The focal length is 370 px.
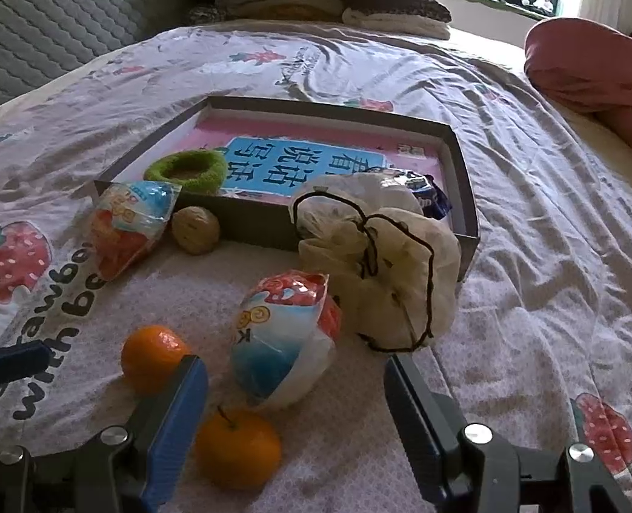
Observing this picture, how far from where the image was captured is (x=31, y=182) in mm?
321

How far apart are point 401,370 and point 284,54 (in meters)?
0.722

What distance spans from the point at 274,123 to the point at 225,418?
0.362 meters

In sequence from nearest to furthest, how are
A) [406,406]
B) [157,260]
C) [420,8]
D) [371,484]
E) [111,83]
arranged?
[406,406], [371,484], [157,260], [111,83], [420,8]

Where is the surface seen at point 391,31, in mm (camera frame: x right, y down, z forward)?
(261, -759, 1076)

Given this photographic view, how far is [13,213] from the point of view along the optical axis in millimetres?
275

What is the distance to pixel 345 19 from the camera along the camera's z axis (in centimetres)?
111.7

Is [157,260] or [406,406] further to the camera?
[157,260]

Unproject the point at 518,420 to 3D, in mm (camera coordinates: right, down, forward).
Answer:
(111, 87, 166)

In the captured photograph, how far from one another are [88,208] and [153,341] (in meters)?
0.201

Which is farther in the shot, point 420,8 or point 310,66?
point 420,8

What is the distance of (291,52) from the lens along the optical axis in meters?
0.686

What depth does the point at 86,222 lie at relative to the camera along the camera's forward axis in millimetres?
276

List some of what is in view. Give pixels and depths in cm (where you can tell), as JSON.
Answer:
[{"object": "white drawstring bag", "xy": [382, 277], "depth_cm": 20.8}, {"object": "blue snack bag", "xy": [283, 345], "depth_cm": 14.9}, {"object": "green ring", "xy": [185, 169]}, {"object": "dark packet", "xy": [423, 193]}]

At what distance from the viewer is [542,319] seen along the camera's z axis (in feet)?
0.733

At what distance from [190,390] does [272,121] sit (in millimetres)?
391

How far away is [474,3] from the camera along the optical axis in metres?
2.118

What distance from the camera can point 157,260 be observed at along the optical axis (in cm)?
24.1
